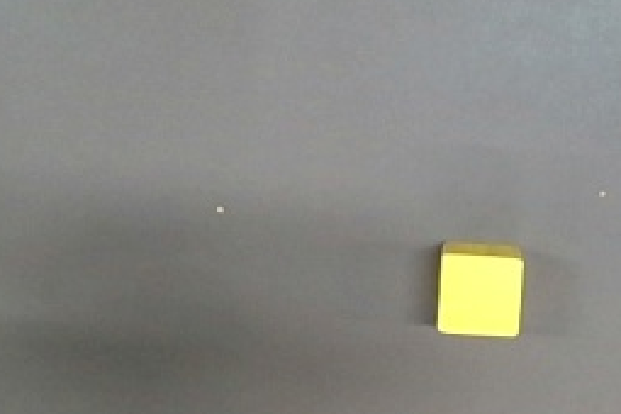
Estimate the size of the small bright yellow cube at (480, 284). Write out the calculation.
Actual size ≈ 5.6 cm
Endpoints: (478, 336), (483, 243)
Size in the image = √((483 - 478)² + (336 - 243)²) = 93 px
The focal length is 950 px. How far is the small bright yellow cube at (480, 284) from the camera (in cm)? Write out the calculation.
Depth = focal length × actual size / size in the image = 950 × 5.6 / 93 = 57.2 cm
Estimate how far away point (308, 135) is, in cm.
60.5
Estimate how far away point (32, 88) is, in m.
0.61
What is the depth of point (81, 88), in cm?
60.5
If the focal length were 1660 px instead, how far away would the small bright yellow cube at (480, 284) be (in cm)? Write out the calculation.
Depth = focal length × actual size / size in the image = 1660 × 5.6 / 93 = 100.0 cm
